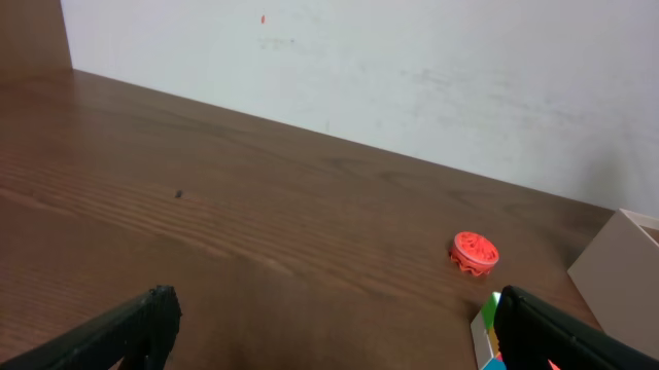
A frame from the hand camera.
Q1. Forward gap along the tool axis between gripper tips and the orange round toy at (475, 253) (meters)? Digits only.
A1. 0.235

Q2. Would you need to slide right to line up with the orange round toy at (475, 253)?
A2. yes

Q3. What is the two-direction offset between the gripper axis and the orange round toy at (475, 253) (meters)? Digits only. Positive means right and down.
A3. 0.162, 0.162

